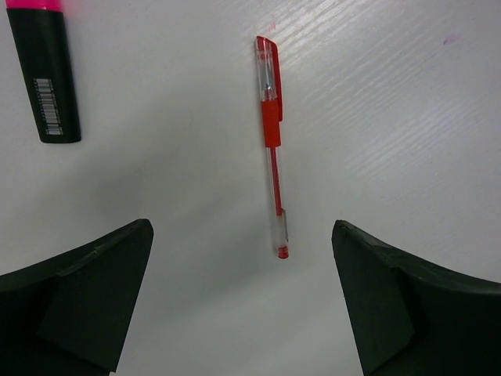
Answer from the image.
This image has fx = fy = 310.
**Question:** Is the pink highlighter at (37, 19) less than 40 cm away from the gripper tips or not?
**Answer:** yes

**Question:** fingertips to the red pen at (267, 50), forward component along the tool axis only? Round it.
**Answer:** About 0.10 m.

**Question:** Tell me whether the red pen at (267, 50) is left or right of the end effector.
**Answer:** That's right.

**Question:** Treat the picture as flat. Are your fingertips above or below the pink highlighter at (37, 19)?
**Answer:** The fingertips appear below the pink highlighter at (37, 19) in the picture.

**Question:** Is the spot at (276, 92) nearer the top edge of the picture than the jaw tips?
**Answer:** Yes.

